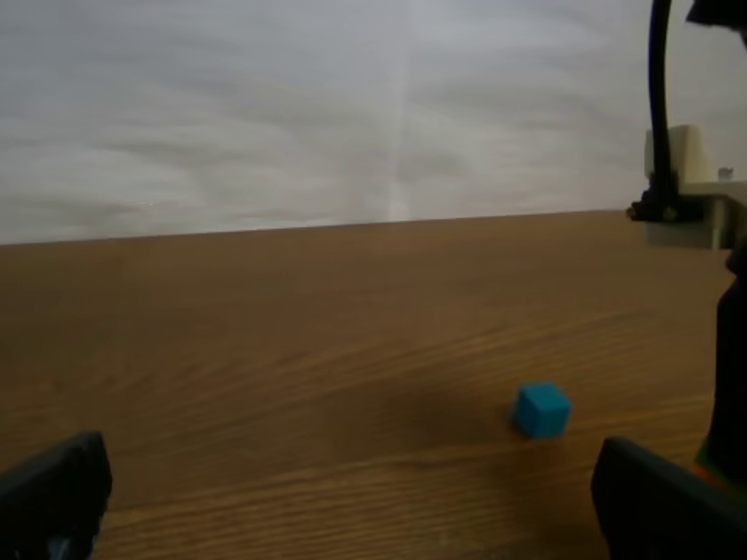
Measure how far the blue cube is from the gripper's fingertips. Measure in millimetres. No need to be exact. Just the number.
Answer:
286
